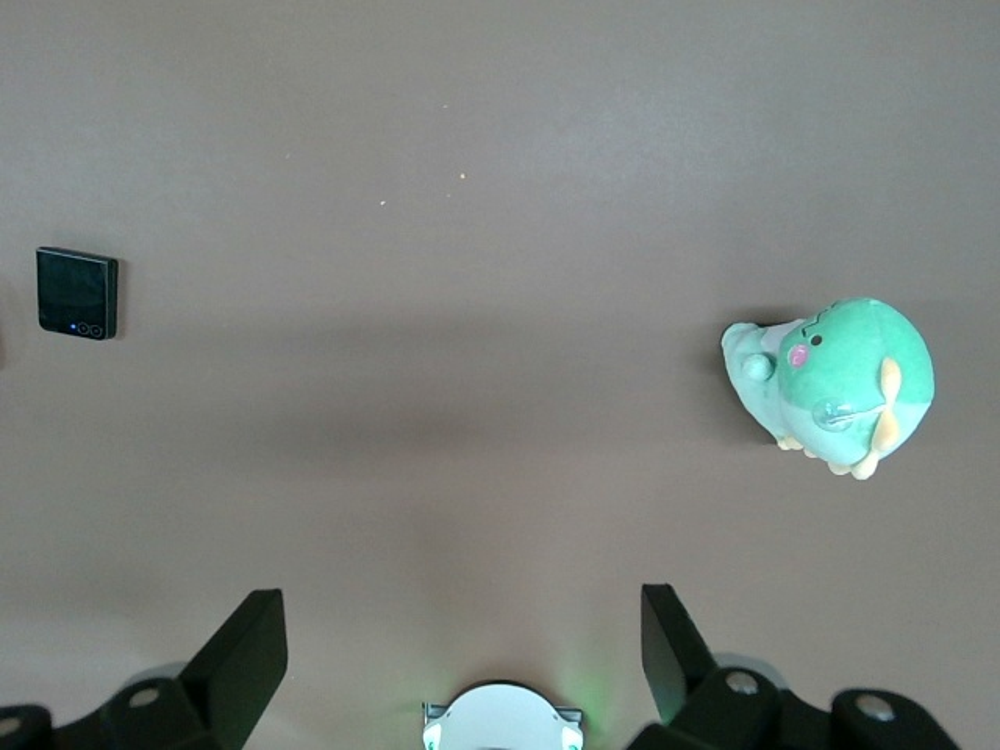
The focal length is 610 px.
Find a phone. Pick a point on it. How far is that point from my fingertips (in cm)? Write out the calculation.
Where the fingertips would meet: pixel (464, 597), depth ~ 16.4 cm
Phone: pixel (78, 292), depth ~ 59.9 cm
Forward = object depth - fingertip depth = 59.9 - 16.4 = 43.5 cm
Right of the fingertips ~ -41.4 cm
Down from the fingertips ~ -14.4 cm
Total distance = sqrt(forward**2 + right**2 + down**2) = sqrt(43.5**2 + (-41.4)**2 + (-14.4)**2) = 61.8 cm
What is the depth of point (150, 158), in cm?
57.6
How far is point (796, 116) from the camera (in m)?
0.534
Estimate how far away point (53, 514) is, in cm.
68.1
